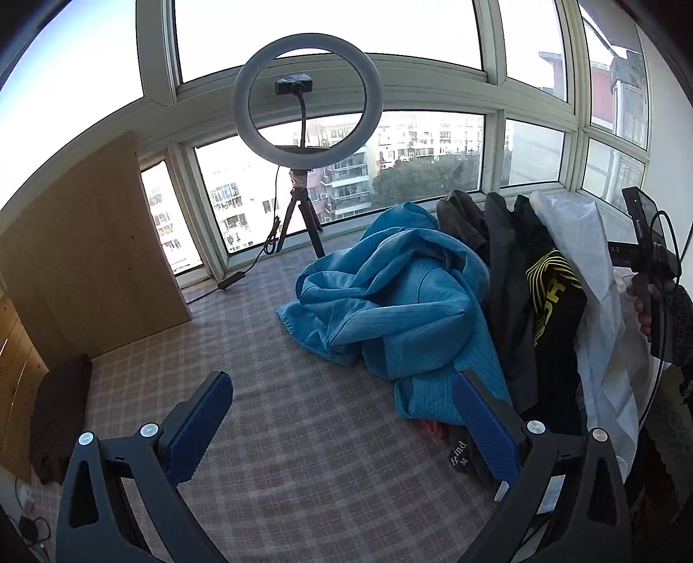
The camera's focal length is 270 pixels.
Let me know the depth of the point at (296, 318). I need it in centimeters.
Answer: 44.8 centimeters
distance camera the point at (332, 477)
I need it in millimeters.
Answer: 256 millimeters
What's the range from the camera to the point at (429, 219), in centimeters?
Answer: 39.5 centimeters
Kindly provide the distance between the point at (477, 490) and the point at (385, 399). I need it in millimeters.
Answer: 177 millimeters
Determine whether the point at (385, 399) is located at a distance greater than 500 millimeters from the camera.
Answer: no
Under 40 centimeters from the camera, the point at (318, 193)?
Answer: no
